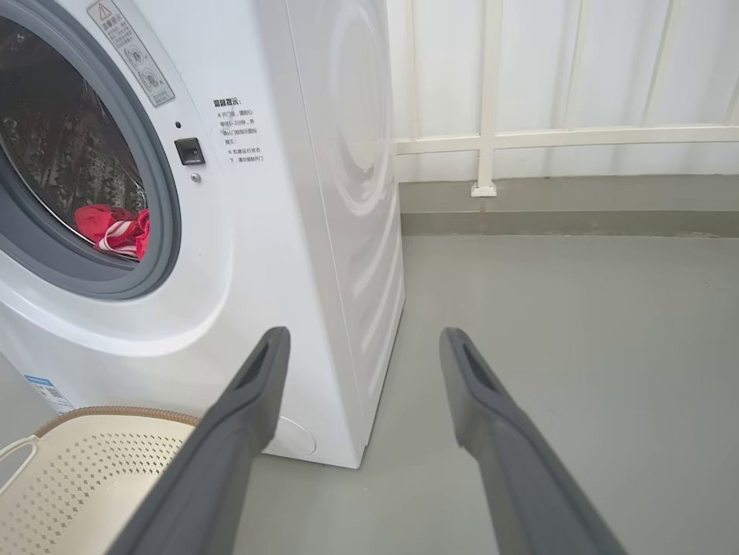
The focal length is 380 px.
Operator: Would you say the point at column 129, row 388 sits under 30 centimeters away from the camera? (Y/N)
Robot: N
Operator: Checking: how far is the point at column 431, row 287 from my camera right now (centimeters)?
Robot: Roughly 89 centimeters from the viewpoint.
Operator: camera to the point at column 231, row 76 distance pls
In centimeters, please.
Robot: 25 centimeters, roughly.
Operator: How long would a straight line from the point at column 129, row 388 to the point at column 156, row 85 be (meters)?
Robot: Roughly 0.43 meters in a straight line.
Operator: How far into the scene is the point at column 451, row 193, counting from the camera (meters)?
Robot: 1.13 meters.
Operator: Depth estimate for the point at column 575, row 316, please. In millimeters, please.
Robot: Somewhere near 755 millimeters.
